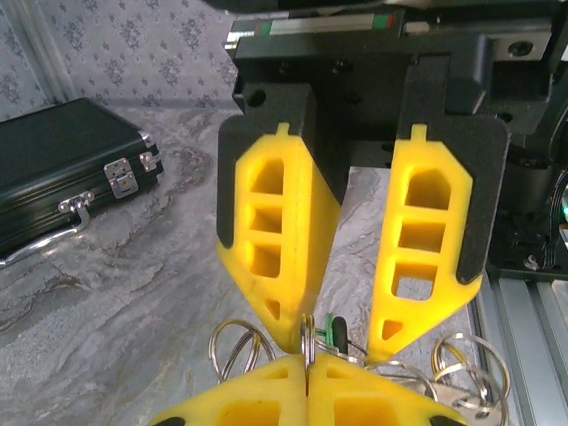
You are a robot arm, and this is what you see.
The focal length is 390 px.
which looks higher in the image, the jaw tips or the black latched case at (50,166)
the black latched case at (50,166)
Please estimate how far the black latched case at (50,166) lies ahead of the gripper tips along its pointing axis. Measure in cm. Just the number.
30.7
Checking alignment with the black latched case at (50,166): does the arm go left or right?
left
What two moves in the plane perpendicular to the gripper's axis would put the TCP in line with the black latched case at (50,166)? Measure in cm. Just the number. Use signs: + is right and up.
(-25.4, -3.9)
